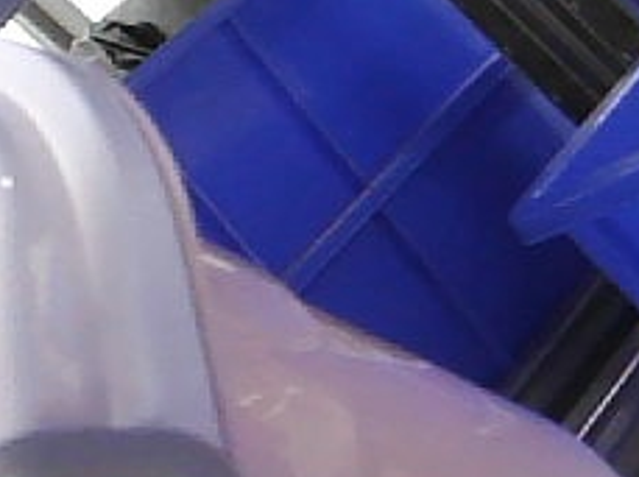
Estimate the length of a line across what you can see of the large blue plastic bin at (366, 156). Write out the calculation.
Actual size ≈ 30.8 cm
Opposite edges: (215, 5), (540, 331)
Size in the image = √((540 - 215)² + (331 - 5)²) = 460 px
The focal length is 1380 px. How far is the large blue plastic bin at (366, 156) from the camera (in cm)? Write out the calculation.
Distance = focal length × actual size / size in the image = 1380 × 30.8 / 460 = 92.4 cm
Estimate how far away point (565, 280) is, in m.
0.94
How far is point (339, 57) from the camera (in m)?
0.94
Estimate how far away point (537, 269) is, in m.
0.94
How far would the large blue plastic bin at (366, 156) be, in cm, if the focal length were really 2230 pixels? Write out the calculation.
Distance = focal length × actual size / size in the image = 2230 × 30.8 / 460 = 149.3 cm
